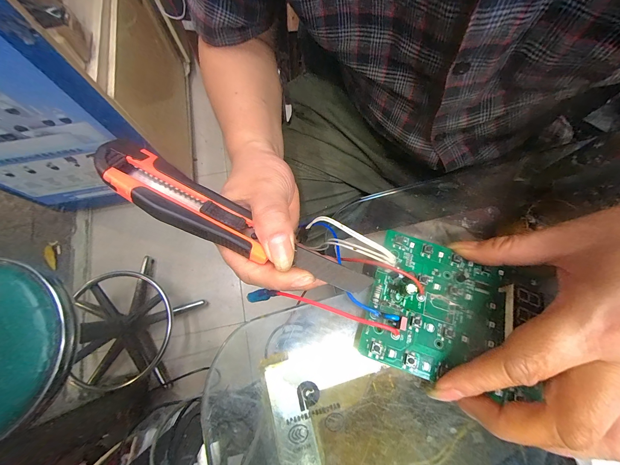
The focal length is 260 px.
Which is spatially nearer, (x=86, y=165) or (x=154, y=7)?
(x=86, y=165)

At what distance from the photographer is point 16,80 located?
537mm

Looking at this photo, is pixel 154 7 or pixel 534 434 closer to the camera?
pixel 534 434

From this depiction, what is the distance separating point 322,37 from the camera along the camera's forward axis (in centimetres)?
27.7

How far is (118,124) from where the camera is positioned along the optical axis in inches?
28.40

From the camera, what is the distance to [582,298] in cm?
12.5

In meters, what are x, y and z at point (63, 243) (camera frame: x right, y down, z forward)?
(-1.171, 0.054, 1.240)

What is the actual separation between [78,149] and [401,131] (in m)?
0.884

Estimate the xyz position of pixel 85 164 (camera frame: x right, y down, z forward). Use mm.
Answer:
(-692, -210, 804)

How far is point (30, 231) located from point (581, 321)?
186.0cm

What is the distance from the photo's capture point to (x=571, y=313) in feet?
0.405

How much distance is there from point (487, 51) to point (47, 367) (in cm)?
73.8

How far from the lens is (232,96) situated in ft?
0.931

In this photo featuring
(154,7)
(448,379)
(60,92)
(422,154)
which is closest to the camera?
(448,379)

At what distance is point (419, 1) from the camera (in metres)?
0.215

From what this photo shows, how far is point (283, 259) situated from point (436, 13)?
0.767 feet

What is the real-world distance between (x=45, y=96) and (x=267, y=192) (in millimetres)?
721

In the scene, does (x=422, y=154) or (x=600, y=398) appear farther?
(x=422, y=154)

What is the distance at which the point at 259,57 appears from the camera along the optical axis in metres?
0.324

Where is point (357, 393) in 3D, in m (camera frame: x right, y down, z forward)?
(0.031, 0.105, 0.170)

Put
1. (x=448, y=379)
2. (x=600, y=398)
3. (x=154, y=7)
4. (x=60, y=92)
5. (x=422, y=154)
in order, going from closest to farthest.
1. (x=600, y=398)
2. (x=448, y=379)
3. (x=422, y=154)
4. (x=60, y=92)
5. (x=154, y=7)

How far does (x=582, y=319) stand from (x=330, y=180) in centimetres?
38.2

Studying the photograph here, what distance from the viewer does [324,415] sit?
0.169 meters
